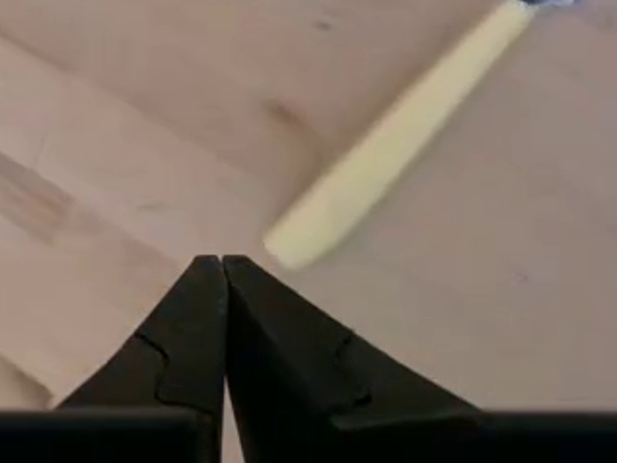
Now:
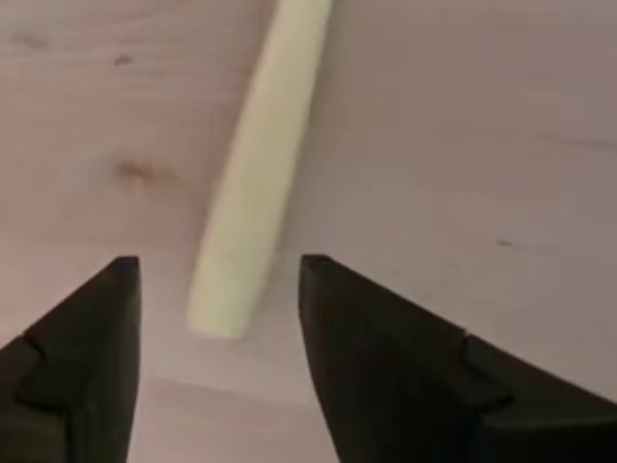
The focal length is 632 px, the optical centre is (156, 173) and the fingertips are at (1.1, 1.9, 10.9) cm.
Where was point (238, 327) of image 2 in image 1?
[300, 262]
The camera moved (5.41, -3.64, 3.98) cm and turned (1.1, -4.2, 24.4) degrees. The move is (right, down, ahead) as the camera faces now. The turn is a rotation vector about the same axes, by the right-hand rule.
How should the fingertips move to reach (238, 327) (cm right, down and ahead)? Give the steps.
Match in image 1: (300, 262)
Lens distortion: small
With the camera's turn undone = (300, 262) rotated by (-1.1, 4.2, -24.4) degrees = (376, 197)
Disparity in x = 376 - 238 = 138 px
Pixels from centre = 376 - 156 = 220 px
Depth = (focal length * move right - pixels from centre * move ahead) / disparity = (632 * 5.41 - 220 * 3.98) / 138 = (3419.12 - 875.6) / 138 = 2543.52 / 138 = 18.4 cm
Right of the camera = (x - centre x) * depth / focal length = (238 - 156) * 18.4 / 632 = 2.4 cm
Down from the camera = (y - centre y) * depth / focal length = (327 - 173) * 18.4 / 632 = 4.5 cm
Offset = (right, down, depth) - fingertips = (2.4, 4.5, 18.4) - (1.1, 1.9, 10.9) = (1.3, 2.6, 7.5) cm
If I closed now, would that point be between the fingertips? no
